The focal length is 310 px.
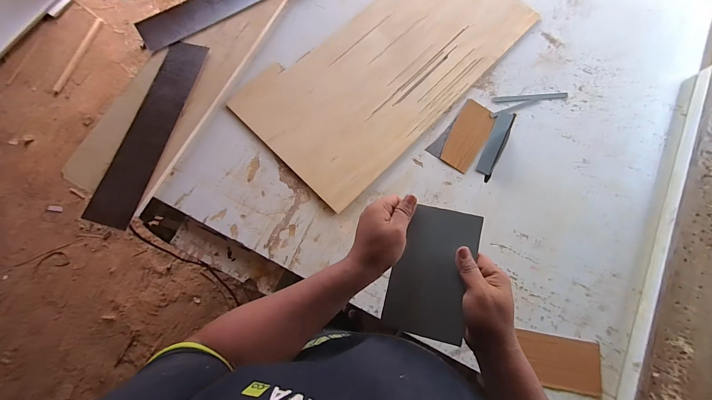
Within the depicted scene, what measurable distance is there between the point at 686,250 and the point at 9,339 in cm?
215.6

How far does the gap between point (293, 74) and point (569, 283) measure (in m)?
0.818

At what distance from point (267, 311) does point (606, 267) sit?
0.747 meters

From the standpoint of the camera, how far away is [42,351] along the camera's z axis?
1.195 metres

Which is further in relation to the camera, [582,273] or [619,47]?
[619,47]

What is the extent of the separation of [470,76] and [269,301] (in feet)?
2.365

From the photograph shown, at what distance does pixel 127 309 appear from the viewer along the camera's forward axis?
1241mm

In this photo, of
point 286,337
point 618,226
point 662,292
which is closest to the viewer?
point 286,337

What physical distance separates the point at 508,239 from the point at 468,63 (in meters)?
0.454

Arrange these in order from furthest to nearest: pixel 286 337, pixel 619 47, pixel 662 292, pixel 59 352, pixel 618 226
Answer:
pixel 59 352 → pixel 619 47 → pixel 618 226 → pixel 662 292 → pixel 286 337

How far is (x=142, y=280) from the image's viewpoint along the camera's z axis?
4.256 ft

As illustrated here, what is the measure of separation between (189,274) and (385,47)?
46.97 inches

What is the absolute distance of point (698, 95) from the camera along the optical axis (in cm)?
77.0

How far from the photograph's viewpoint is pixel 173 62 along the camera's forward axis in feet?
2.480

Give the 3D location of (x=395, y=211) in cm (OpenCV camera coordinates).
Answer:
(5.6, 1.6, 43.8)

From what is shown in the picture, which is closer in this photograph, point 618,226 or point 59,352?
point 618,226

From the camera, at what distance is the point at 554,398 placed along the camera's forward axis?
63.8 centimetres

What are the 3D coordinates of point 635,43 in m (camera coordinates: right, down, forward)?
(0.738, -0.414, 0.817)

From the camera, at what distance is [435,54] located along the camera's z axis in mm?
802

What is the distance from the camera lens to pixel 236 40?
787 millimetres

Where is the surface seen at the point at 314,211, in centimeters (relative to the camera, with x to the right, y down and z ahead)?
(-9.5, 2.5, 70.8)

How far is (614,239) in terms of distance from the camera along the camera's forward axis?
0.713 m
